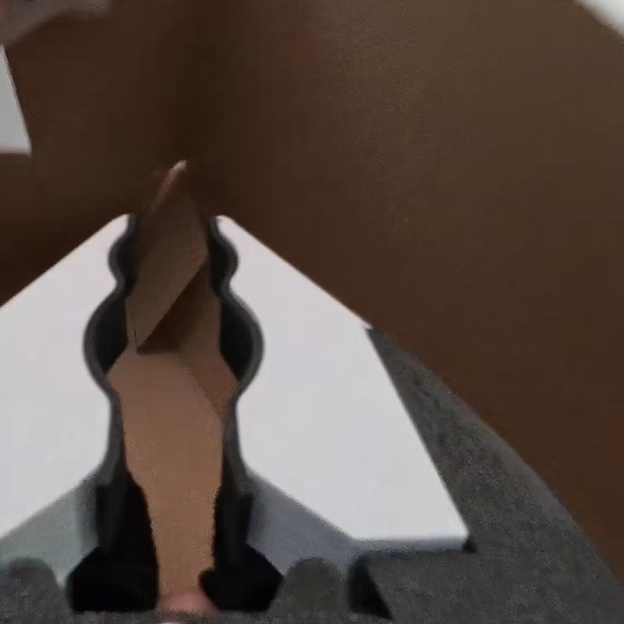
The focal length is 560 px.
Estimate how far from the lens point [247, 364] is. Report lengths in centimetres. Answer in JSON. Answer: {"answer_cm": 10.2}
Give the 3D distance separating point [286, 242] and point [247, 364]. Report lengths in centimetres. Answer in JSON. Answer: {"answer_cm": 17.8}
Determine the distance from point [567, 67] to point [452, 464]. Report lengths in centimetres. Answer in JSON. Answer: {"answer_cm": 13.3}
is point [452, 464] closer than 20 centimeters to the camera
Answer in JSON. Answer: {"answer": true}
How far away does point [411, 315] sit from the point where this was shot, in centimetres? Answer in JSON. Answer: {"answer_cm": 24.1}
